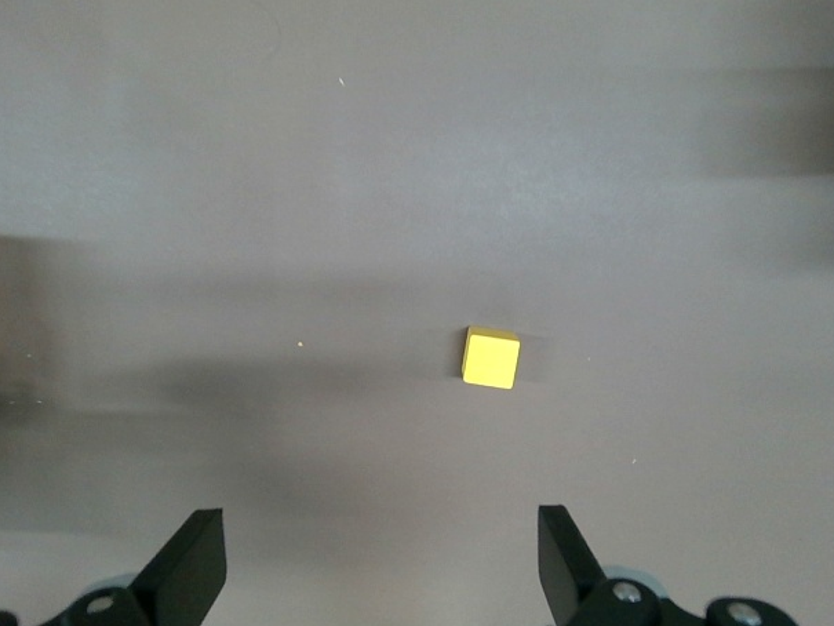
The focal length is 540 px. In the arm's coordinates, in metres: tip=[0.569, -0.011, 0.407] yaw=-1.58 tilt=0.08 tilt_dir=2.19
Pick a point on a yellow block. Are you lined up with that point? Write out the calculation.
Yellow block: at (491, 348)
Where the gripper would land: (429, 313)
Offset right in the image ~ 0.063 m
Offset up in the image ~ -0.027 m
Image right, in the arm's axes = (cos(yaw), sin(yaw)) = (cos(-1.58), sin(-1.58)) = (-0.009, -1.000)
Image up, in the arm's axes = (-sin(yaw), cos(yaw)) = (1.000, -0.009)
Move = offset right * image right + offset up * image up = 0.063 * (-0.009, -1.000) + (-0.027) * (1.000, -0.009) = (-0.028, -0.063) m
Target = tip + move = (0.569, -0.011) + (-0.028, -0.063) = (0.541, -0.074) m
Length of the move = sqrt((-0.028)**2 + (-0.063)**2) = 0.069 m
Lined up (within 0.02 m)? 0.069 >= 0.02, so no
